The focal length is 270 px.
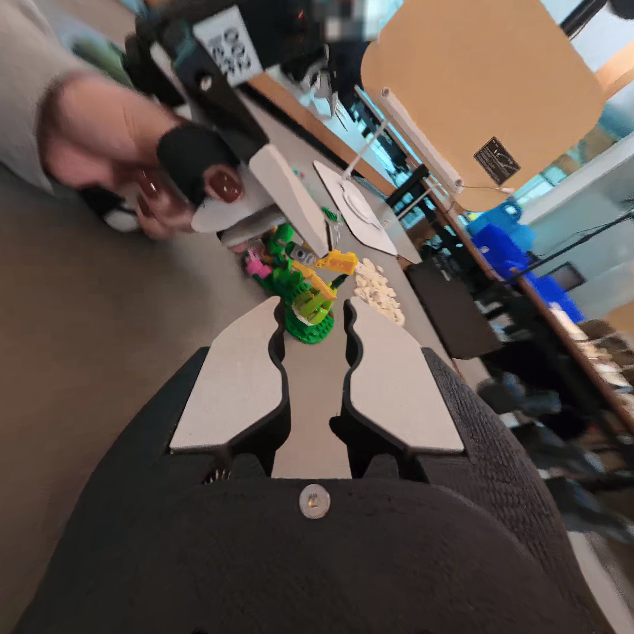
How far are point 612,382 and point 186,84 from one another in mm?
1990

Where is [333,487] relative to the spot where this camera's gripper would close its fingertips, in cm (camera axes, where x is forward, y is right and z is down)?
(-9.3, 0.4, 4.1)

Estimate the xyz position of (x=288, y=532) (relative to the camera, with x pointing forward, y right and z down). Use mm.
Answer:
(46, -5, 37)

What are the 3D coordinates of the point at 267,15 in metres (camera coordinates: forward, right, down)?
(0.155, -0.029, -0.175)

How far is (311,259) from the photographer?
14.4 cm

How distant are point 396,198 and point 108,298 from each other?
0.830 m

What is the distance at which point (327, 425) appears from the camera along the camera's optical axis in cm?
21.1

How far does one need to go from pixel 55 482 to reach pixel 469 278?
79.28 inches

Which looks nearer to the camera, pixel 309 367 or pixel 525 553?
pixel 525 553

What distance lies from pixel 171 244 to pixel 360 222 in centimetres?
40.4

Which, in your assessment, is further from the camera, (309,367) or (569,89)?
(569,89)

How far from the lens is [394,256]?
0.573 meters

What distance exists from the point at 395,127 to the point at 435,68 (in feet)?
0.314

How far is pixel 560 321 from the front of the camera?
1.426 meters

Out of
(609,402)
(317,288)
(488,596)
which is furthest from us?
(609,402)

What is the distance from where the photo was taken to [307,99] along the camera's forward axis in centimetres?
61.9

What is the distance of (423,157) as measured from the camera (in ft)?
1.518

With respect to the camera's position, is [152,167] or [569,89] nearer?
[152,167]

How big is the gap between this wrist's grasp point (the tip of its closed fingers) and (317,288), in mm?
79

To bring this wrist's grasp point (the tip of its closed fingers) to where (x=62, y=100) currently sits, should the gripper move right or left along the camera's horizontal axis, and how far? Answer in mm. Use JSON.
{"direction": "left", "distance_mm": 125}

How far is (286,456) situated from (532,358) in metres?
1.791

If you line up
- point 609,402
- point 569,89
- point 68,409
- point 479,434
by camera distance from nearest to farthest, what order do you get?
point 479,434
point 68,409
point 569,89
point 609,402

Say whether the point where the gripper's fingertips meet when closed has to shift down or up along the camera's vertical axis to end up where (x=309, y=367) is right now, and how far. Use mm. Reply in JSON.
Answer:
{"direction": "down", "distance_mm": 51}

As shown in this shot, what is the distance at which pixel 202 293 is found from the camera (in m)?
0.199

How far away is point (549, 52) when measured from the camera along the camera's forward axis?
0.396 m

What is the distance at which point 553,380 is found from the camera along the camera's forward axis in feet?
4.438

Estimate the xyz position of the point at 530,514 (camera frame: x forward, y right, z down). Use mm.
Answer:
(52, 41, 38)
